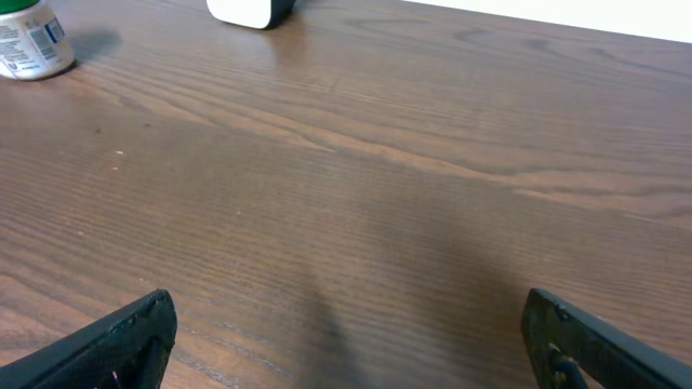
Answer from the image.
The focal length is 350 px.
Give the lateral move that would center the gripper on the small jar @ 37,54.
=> 11.5 inches to the left
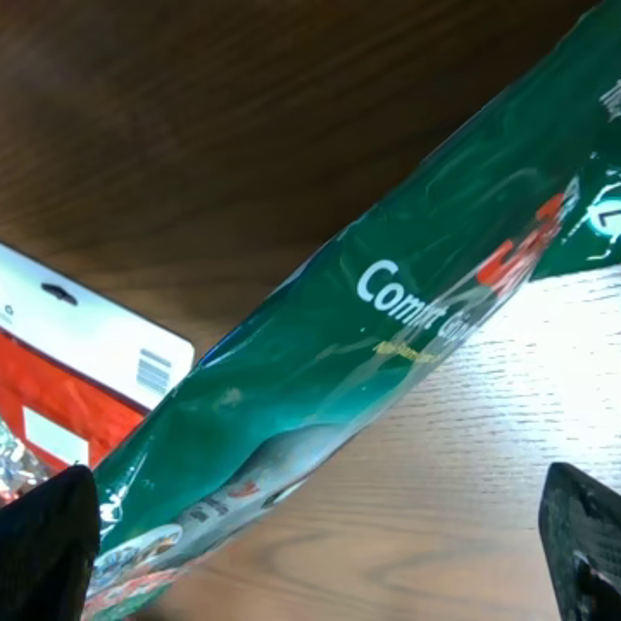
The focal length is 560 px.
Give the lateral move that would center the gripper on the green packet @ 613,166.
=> 3.8 inches to the right
